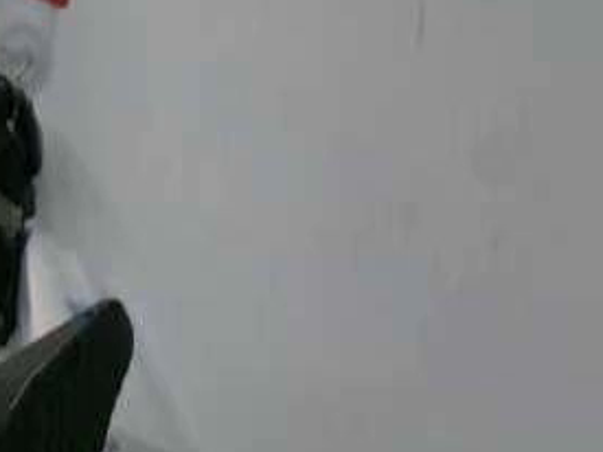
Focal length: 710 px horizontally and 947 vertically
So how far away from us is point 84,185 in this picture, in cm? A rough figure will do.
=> Roughly 48 cm.
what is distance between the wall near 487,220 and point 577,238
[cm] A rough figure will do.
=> Roughly 6 cm.
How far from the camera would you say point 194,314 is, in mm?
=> Roughly 466 mm.
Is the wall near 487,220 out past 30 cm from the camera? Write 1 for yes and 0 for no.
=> 1
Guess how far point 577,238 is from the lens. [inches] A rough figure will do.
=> Roughly 18 in.
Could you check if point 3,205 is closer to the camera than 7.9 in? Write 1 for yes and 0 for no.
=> 0
